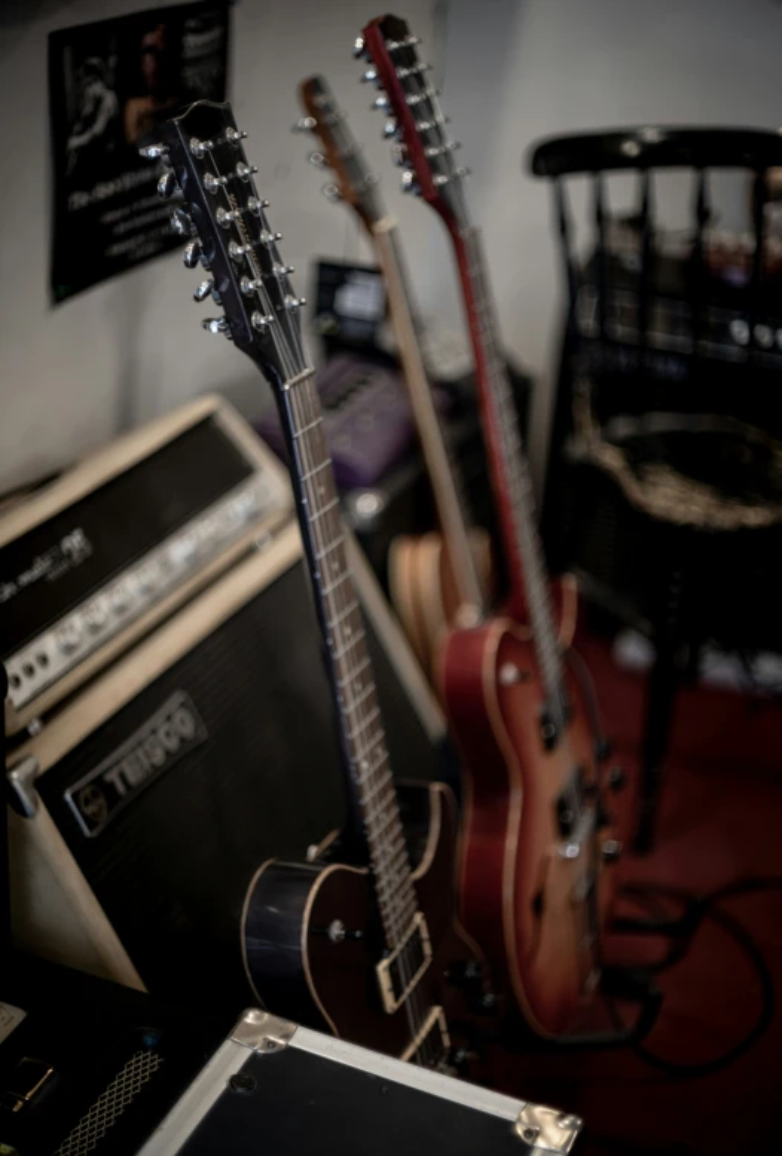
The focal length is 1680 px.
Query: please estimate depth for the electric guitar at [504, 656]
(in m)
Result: 1.60 meters
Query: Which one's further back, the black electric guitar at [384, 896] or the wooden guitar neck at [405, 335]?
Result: The wooden guitar neck
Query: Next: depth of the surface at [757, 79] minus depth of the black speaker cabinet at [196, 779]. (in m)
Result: 0.54 meters
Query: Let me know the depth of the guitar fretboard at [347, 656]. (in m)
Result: 1.39 meters
